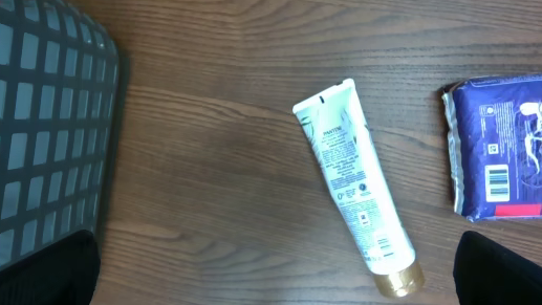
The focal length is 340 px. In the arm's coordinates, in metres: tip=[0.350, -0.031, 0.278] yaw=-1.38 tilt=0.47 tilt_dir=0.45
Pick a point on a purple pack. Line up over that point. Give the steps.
Purple pack: at (526, 118)
Going straight down, the gripper lands at: (301, 159)
Gap right in the image ≈ 0.195 m
Gap up in the image ≈ 0.046 m
Image right, in the arm's axes = (cos(yaw), sin(yaw)) = (cos(-1.38), sin(-1.38)) = (0.190, -0.982)
Image up, in the arm's axes = (-sin(yaw), cos(yaw)) = (0.982, 0.190)
Move = gap right · image right + gap up · image up = 0.195 · (0.190, -0.982) + 0.046 · (0.982, 0.190) = (0.082, -0.183) m
New position = tip + move = (0.350, -0.031) + (0.082, -0.183) = (0.432, -0.214) m
Distance to move = √(0.082² + (-0.183)²) = 0.201 m
Lined up to begin with (within 0.02 m)? 0.201 ≥ 0.02, so no
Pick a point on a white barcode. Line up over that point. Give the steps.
White barcode: at (496, 170)
Going straight down, the gripper lands at: (301, 159)
Gap right in the image ≈ 0.173 m
Gap up in the image ≈ 0.000 m
Image right, in the arm's axes = (cos(yaw), sin(yaw)) = (cos(-1.38), sin(-1.38)) = (0.190, -0.982)
Image up, in the arm's axes = (-sin(yaw), cos(yaw)) = (0.982, 0.190)
Move = gap right · image right + gap up · image up = 0.173 · (0.190, -0.982) + 0.000 · (0.982, 0.190) = (0.033, -0.170) m
New position = tip + move = (0.350, -0.031) + (0.033, -0.170) = (0.383, -0.201) m
Distance to move = √(0.033² + (-0.170)²) = 0.173 m
Lined up to begin with (within 0.02 m)? 0.173 ≥ 0.02, so no
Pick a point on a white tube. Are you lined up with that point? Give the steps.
White tube: at (328, 113)
Going straight down, the gripper lands at: (301, 159)
Gap right in the image ≈ 0.027 m
Gap up in the image ≈ 0.051 m
Image right, in the arm's axes = (cos(yaw), sin(yaw)) = (cos(-1.38), sin(-1.38)) = (0.190, -0.982)
Image up, in the arm's axes = (-sin(yaw), cos(yaw)) = (0.982, 0.190)
Move = gap right · image right + gap up · image up = 0.027 · (0.190, -0.982) + 0.051 · (0.982, 0.190) = (0.055, -0.017) m
New position = tip + move = (0.350, -0.031) + (0.055, -0.017) = (0.405, -0.048) m
Distance to move = √(0.055² + (-0.017)²) = 0.058 m
Lined up (within 0.02 m)? 0.058 ≥ 0.02, so no
